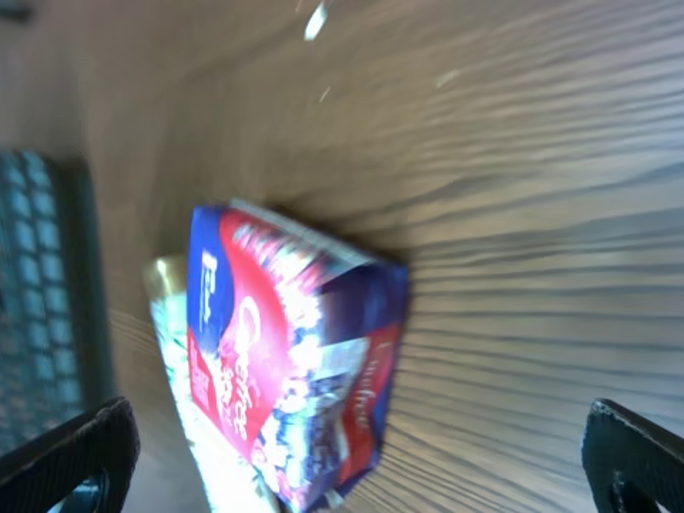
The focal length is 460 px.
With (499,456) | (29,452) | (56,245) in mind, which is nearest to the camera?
(29,452)

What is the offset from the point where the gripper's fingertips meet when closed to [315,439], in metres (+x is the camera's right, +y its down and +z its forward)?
(-0.015, 0.049, 0.115)

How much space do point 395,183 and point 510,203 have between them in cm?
5.9

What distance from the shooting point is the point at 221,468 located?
322 millimetres

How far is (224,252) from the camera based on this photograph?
0.231 m

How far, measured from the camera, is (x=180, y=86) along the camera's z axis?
0.357 m

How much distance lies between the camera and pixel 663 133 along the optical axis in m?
0.139

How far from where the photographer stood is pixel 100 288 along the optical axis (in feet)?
1.831

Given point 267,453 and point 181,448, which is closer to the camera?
point 267,453

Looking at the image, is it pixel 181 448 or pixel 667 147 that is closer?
pixel 667 147

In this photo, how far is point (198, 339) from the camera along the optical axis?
0.260 metres

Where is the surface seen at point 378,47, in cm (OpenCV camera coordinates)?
(1.7, -9.8, 21.5)

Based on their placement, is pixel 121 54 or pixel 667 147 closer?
pixel 667 147

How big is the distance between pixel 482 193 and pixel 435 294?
5.2 cm

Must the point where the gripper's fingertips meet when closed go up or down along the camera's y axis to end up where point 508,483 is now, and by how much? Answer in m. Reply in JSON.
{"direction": "down", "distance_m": 0.063}

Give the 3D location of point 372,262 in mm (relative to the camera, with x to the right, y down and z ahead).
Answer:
(14, 3, 204)

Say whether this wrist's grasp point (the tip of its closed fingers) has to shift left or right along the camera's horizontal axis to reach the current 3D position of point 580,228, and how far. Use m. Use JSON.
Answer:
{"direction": "right", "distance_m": 0.082}

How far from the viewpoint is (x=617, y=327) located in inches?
6.15

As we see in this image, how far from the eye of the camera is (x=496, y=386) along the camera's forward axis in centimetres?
19.4

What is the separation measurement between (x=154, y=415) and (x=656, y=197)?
0.494 metres

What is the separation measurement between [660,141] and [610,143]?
0.014 meters

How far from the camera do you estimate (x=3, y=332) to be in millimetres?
479

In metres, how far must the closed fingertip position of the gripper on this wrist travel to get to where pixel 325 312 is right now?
0.097

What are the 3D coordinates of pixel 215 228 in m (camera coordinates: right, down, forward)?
(-0.063, -0.014, 0.236)

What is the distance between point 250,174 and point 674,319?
244 mm

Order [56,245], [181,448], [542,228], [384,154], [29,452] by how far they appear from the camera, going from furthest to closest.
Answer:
[56,245], [181,448], [384,154], [542,228], [29,452]

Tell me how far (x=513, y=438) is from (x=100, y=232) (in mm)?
504
